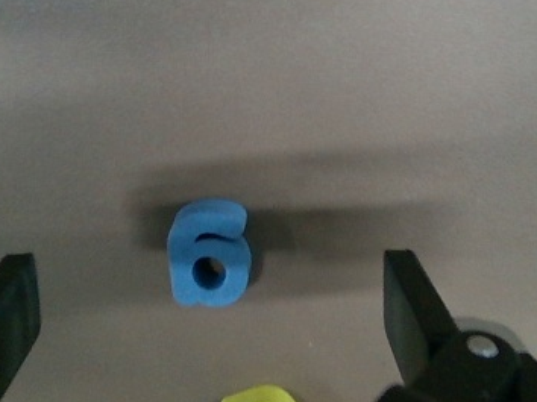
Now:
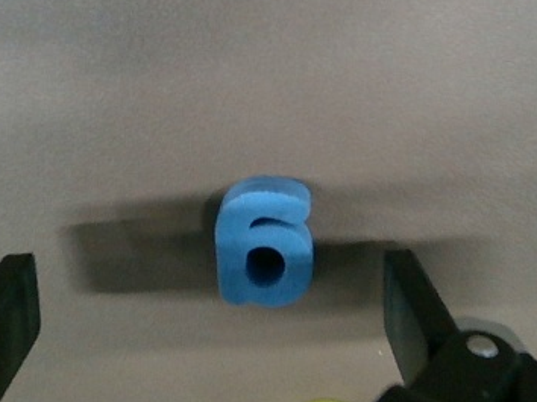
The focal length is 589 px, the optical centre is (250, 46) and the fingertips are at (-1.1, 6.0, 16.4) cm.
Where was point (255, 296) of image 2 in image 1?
[203, 297]
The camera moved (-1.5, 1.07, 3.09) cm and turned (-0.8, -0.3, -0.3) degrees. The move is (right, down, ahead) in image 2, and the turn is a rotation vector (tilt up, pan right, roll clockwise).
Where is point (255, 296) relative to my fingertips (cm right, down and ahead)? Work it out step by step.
Same point in image 1: (203, 297)
Lens distortion: small
Without the rotation = (203, 297) rotated by (0.8, 0.3, 0.3) degrees = (205, 287)
Parallax in x = 205 − 255 = -50 px
Pixels from centre = 205 − 250 = -45 px
Depth = (focal length × move right − pixels from centre × move ahead) ÷ parallax = (589 × (-1.5) − (-45) × 3.09) ÷ (-50) = (-883.5 − (-139.05)) ÷ (-50) = -744.45 ÷ (-50) = 14.9 cm
Right of the camera = (x − centre x) × depth ÷ focal length = (255 − 250) × 14.9 ÷ 589 = 0.1 cm
Down from the camera = (y − centre y) × depth ÷ focal length = (296 − 46) × 14.9 ÷ 589 = 6.3 cm
Offset = (right, down, depth) − fingertips = (0.1, 6.3, 14.9) − (-1.1, 6.0, 16.4) = (1.2, 0.3, -1.5) cm
Would the fingertips close on that exact spot? yes
